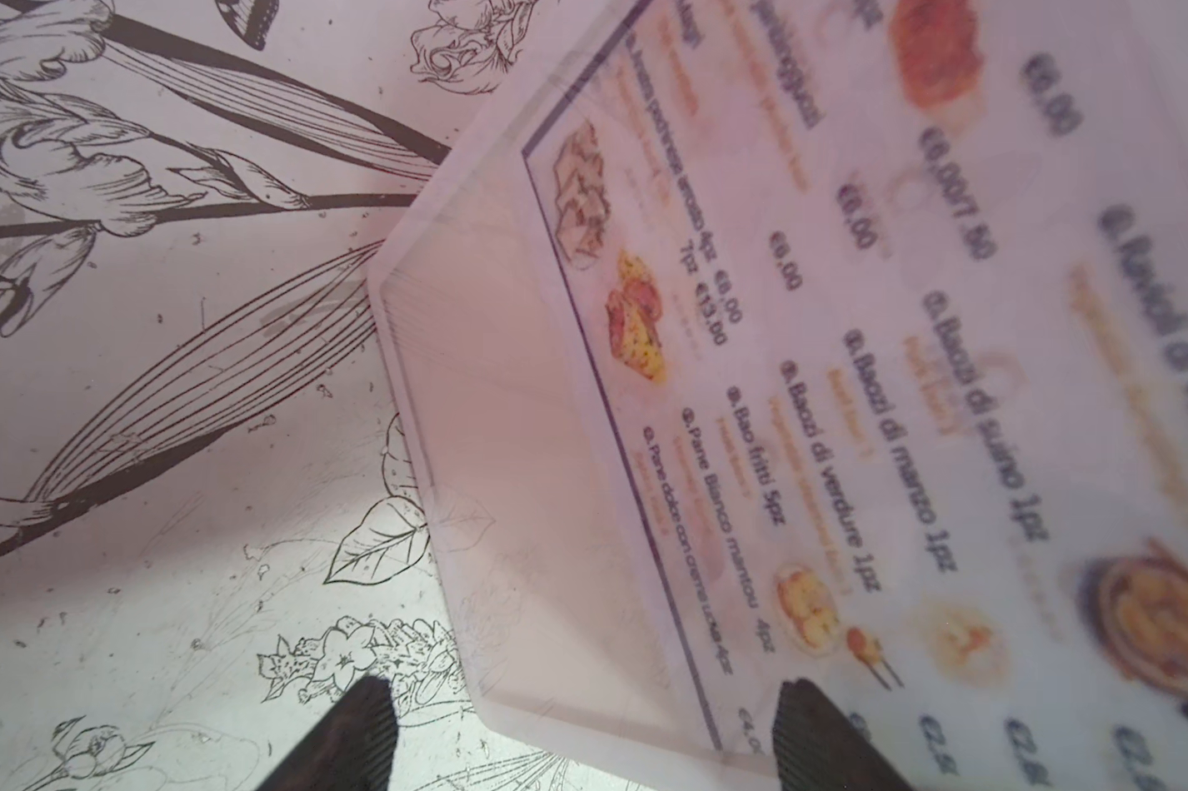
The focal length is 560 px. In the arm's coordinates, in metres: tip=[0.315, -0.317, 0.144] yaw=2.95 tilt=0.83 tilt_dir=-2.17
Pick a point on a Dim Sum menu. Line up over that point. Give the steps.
Dim Sum menu: pixel (963, 477)
Spot straight below the gripper: (458, 634)
Error right in the image: about 0.035 m
Error up in the image: about 0.033 m
Image right, in the arm's axes = (cos(yaw), sin(yaw)) = (cos(2.95), sin(2.95)) = (-0.982, 0.190)
Image up, in the arm's axes = (-sin(yaw), cos(yaw)) = (-0.190, -0.982)
Move = error right * image right + error up * image up = 0.035 * (-0.982, 0.190) + 0.033 * (-0.190, -0.982) = (-0.041, -0.026) m
Goal = tip + move = (0.315, -0.317) + (-0.041, -0.026) = (0.274, -0.343) m
Distance to move = sqrt((-0.041)^2 + (-0.026)^2) = 0.049 m
Lined up already (within 0.02 m)? 0.049 >= 0.02, so no
